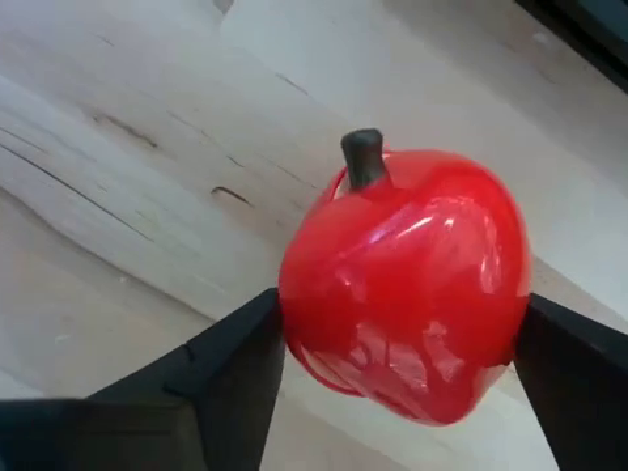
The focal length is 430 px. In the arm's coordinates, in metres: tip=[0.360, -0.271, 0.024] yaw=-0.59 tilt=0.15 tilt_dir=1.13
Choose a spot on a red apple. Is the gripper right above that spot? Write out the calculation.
Red apple: at (401, 301)
Spot straight below the gripper: (408, 305)
Error right in the picture: about -0.004 m
Error up in the picture: about 0.011 m
Picture right, in the arm's axes = (cos(yaw), sin(yaw)) = (cos(-0.59), sin(-0.59)) = (0.831, -0.556)
Picture up, in the arm's axes = (-sin(yaw), cos(yaw)) = (0.556, 0.831)
Move = error right * picture right + error up * picture up = -0.004 * (0.831, -0.556) + 0.011 * (0.556, 0.831) = (0.003, 0.011) m
New position = tip + move = (0.360, -0.271) + (0.003, 0.011) = (0.363, -0.260) m
Distance to move = sqrt(0.003^2 + 0.011^2) = 0.011 m
Lined up (within 0.02 m)? 0.011 < 0.02, so yes
